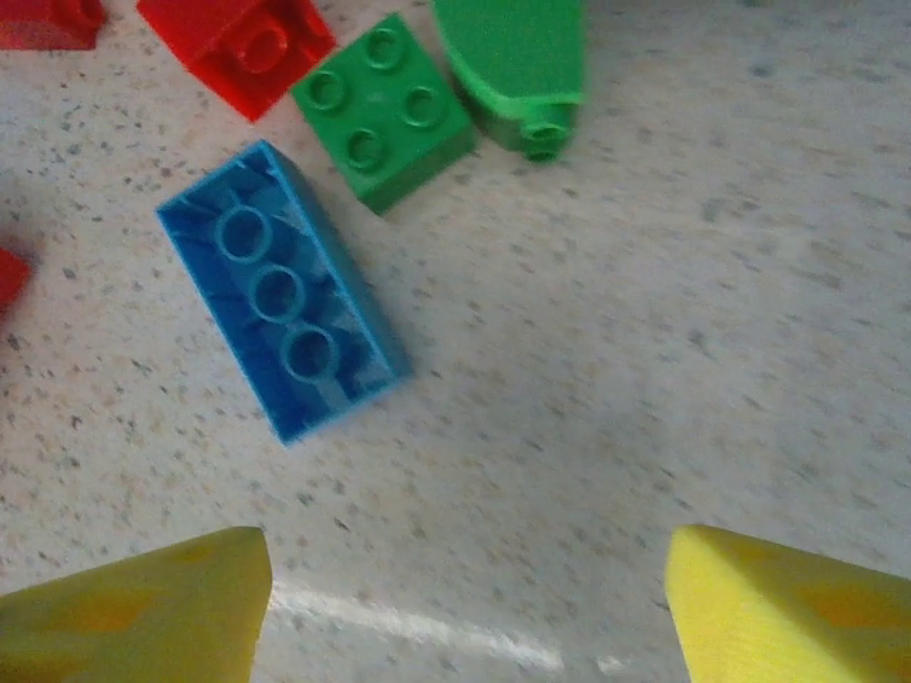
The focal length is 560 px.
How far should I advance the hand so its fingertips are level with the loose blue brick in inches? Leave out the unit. 2.3
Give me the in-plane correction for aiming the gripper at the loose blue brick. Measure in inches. 1.7 left, 1.0 up
